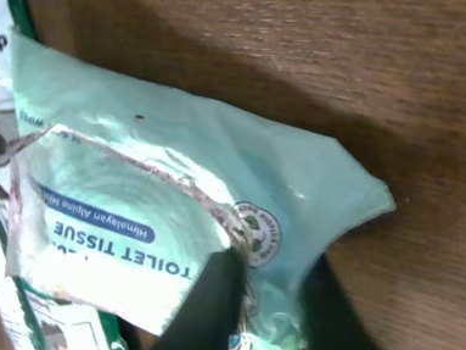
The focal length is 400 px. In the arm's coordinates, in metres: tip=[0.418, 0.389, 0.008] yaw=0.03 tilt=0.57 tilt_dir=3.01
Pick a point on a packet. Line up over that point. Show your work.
Packet: pixel (133, 139)
Spot straight below the gripper: (296, 240)
Error right in the image ≈ -0.034 m
Error up in the image ≈ 0.029 m
Image right, in the arm's axes = (cos(yaw), sin(yaw)) = (cos(0.03), sin(0.03)) = (1.000, 0.030)
Image up, in the arm's axes = (-sin(yaw), cos(yaw)) = (-0.030, 1.000)
Move = error right · image right + error up · image up = -0.034 · (1.000, 0.030) + 0.029 · (-0.030, 1.000) = (-0.035, 0.028) m
Goal = tip + move = (0.418, 0.389) + (-0.035, 0.028) = (0.383, 0.417) m
Length of the move = √((-0.035)² + 0.028²) = 0.045 m
Lined up already (within 0.02 m)? 0.045 ≥ 0.02, so no
